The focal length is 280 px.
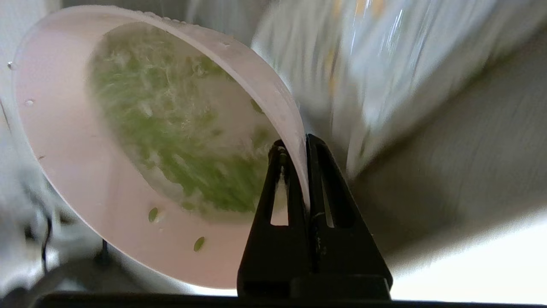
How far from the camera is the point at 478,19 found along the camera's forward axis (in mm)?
291

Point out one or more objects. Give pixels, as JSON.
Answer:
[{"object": "pink bowl", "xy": [85, 193]}]

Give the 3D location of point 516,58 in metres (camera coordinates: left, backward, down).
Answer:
(-0.261, -0.294, -0.104)

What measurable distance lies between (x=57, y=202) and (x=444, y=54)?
623 millimetres

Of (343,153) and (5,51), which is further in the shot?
(343,153)

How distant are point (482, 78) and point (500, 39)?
4.2cm

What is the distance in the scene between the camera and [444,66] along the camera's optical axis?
0.328 metres

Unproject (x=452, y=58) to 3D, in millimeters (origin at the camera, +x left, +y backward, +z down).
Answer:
(-209, -320, -113)

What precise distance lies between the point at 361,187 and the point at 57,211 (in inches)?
20.87

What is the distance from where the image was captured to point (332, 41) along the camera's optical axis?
1.159 ft

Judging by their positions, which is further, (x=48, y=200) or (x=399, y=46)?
(x=48, y=200)

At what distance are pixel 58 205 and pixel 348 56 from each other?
528 millimetres

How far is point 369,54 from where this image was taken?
0.350m

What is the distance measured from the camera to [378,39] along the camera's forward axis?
337 millimetres

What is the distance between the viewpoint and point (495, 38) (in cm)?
29.4

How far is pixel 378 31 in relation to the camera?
333 millimetres

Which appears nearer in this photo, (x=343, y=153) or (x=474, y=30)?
(x=474, y=30)

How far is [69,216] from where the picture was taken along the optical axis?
19.02 inches
